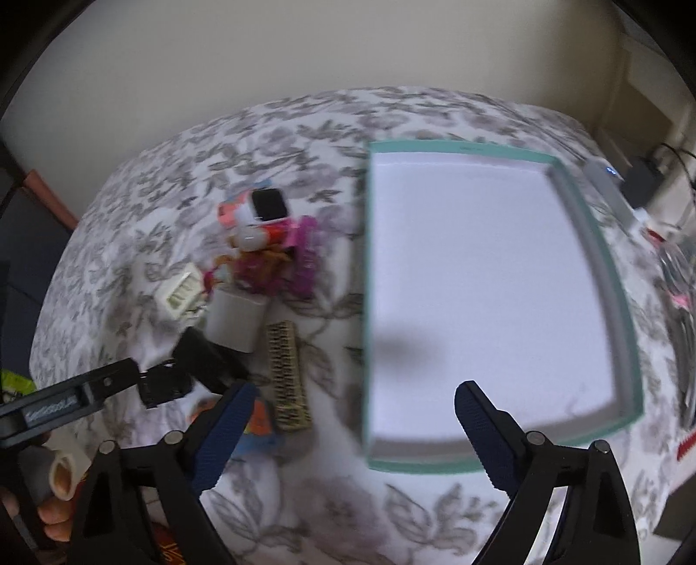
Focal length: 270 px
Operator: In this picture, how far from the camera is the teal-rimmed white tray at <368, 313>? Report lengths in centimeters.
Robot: 17.3 cm.
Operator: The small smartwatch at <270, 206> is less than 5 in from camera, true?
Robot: No.
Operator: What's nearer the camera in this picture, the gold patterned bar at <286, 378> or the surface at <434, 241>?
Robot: The gold patterned bar at <286, 378>.
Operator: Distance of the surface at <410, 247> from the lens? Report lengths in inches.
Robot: 8.7 in.
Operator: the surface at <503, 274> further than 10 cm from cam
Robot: Yes.
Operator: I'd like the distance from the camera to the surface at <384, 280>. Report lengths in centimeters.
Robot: 21.2 cm.
